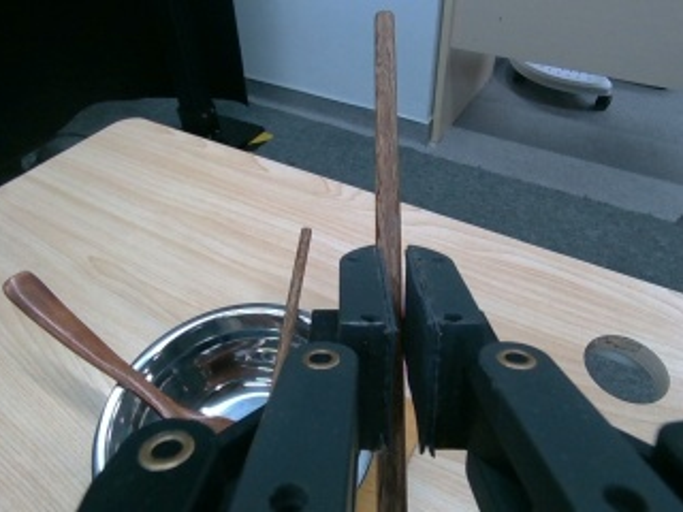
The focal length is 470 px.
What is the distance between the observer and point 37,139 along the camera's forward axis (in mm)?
1228

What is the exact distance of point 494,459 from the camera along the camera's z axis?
0.068 meters

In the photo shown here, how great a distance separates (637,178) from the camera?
1.374 meters

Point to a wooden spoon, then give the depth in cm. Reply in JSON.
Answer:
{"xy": [77, 336], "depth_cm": 23.8}

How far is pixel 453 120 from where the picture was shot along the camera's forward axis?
5.329ft

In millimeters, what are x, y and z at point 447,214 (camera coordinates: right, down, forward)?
(296, -116, 1291)

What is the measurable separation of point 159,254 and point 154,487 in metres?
0.353

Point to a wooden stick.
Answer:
(387, 139)

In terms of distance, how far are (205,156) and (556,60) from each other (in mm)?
1116

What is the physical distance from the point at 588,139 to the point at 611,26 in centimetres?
48.5

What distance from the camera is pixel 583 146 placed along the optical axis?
149.8 centimetres

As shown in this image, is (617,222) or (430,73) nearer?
(617,222)

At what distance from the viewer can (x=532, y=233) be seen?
1.221 metres

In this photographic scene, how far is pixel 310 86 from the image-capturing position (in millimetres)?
1682

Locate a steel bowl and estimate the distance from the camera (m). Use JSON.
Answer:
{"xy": [182, 376], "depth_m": 0.261}

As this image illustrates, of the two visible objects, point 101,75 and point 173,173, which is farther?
point 101,75

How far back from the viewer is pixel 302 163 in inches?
58.37

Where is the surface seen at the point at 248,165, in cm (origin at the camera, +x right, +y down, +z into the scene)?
(-9.2, -9.0, 46.3)

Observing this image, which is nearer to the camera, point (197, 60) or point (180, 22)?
point (180, 22)

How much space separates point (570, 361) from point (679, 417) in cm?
6.4
